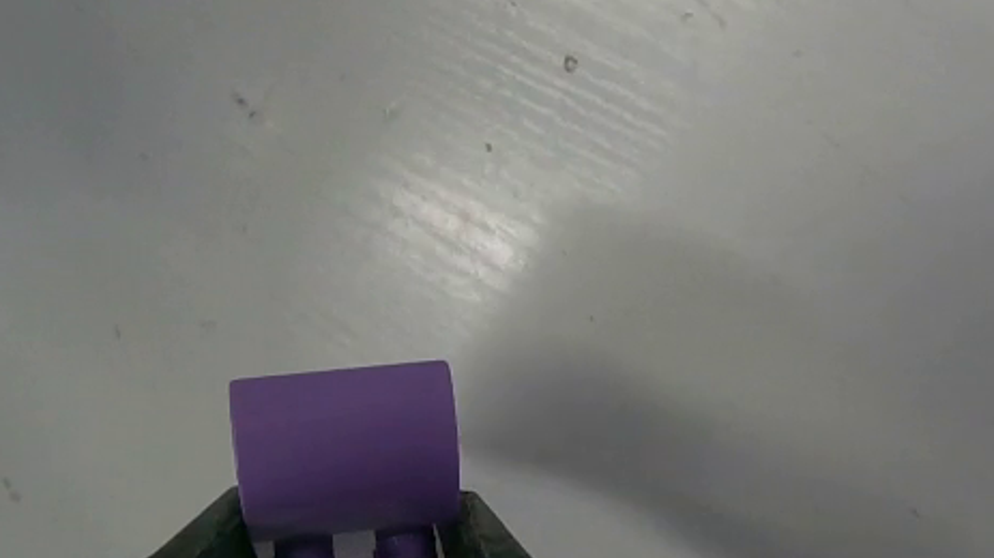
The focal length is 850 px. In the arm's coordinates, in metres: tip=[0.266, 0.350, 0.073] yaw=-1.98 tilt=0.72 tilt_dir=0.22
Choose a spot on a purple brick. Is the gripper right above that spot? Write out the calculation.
Purple brick: pixel (340, 443)
Where the gripper would land: (354, 510)
Error right in the picture ≈ 0.008 m
Error up in the picture ≈ 0.020 m
Picture right, in the arm's axes = (cos(yaw), sin(yaw)) = (cos(-1.98), sin(-1.98)) = (-0.398, -0.917)
Picture up, in the arm's axes = (-sin(yaw), cos(yaw)) = (0.917, -0.398)
Move = error right · picture right + error up · picture up = 0.008 · (-0.398, -0.917) + 0.020 · (0.917, -0.398) = (0.015, -0.015) m
New position = tip + move = (0.266, 0.350) + (0.015, -0.015) = (0.281, 0.335) m
Distance to move = √(0.015² + (-0.015)²) = 0.021 m
Lined up (within 0.02 m)? 0.021 ≥ 0.02, so no
